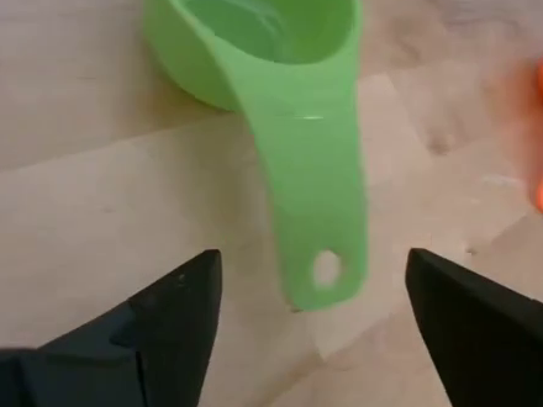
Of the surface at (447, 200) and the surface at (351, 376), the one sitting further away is the surface at (447, 200).
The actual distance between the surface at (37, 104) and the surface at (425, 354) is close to 16 cm.
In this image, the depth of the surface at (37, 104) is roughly 12 cm.
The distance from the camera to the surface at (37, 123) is 12 cm.
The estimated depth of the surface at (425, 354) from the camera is 15 cm.
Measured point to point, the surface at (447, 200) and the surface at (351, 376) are 10 cm apart.
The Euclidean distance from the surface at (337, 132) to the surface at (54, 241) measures 8 cm.
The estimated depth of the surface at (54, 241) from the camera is 11 cm.
